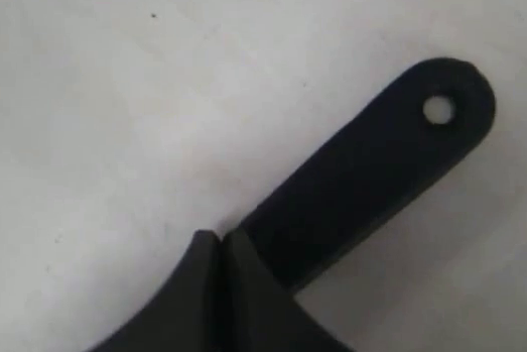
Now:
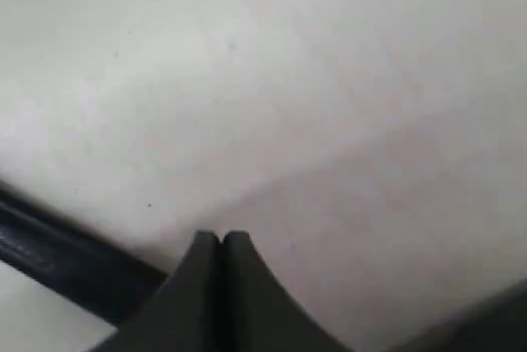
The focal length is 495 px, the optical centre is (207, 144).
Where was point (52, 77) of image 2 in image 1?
[5, 287]
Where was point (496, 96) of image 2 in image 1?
out of view
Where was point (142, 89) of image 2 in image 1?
[103, 275]
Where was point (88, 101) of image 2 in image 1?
[48, 304]
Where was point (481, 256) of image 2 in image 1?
out of view
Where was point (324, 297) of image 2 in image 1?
out of view
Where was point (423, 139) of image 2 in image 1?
[464, 250]
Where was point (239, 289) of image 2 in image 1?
on the gripper
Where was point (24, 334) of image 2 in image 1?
out of view
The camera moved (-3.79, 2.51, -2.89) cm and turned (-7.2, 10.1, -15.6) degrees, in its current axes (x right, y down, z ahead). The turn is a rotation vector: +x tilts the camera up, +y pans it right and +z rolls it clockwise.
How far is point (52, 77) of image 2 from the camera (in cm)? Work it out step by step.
Match in image 1: (5, 287)
Lens distortion: small
Corrected for the turn = (5, 287) rotated by (7.2, -10.1, 15.6) degrees = (-125, 157)
Shift in x = -125 - 52 = -177 px
Pixels from centre = -125 - 207 = -332 px
Depth = (focal length · move right - pixels from centre · move ahead) / shift = (495 · (-3.79) - (-332) · (-2.89)) / (-177) = (-1876.05 - 959.48) / (-177) = -2835.53 / (-177) = 16.0 cm
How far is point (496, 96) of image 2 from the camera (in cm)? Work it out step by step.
Match in image 1: out of view, so can't triangulate
Depth ≈ 16.5 cm
